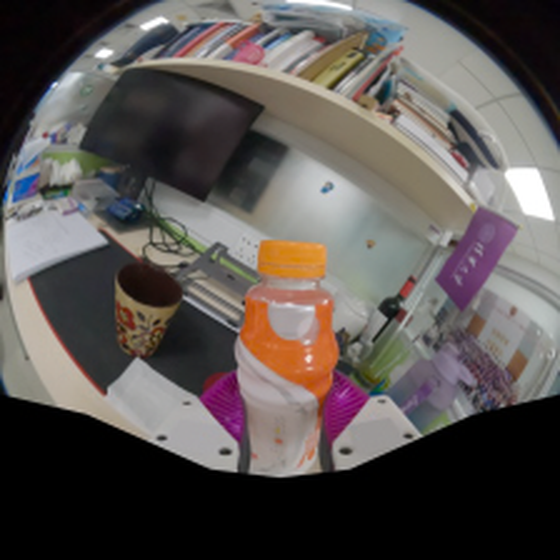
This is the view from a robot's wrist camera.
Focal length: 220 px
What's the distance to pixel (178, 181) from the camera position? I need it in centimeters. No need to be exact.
50 cm

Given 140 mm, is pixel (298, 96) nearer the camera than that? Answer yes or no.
No

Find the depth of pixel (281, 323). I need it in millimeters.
89 mm

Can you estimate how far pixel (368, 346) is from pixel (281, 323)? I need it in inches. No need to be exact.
19 in

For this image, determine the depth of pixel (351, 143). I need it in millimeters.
426 mm

